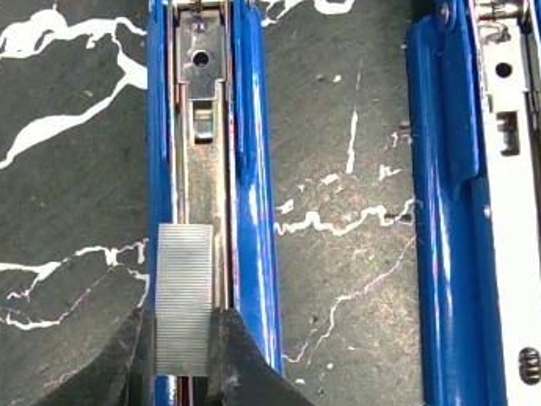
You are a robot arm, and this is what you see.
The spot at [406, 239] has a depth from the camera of 192 mm.
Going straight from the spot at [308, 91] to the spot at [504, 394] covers 95 mm.
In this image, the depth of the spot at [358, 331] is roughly 190 mm.
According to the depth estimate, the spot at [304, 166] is 193 mm from the camera.
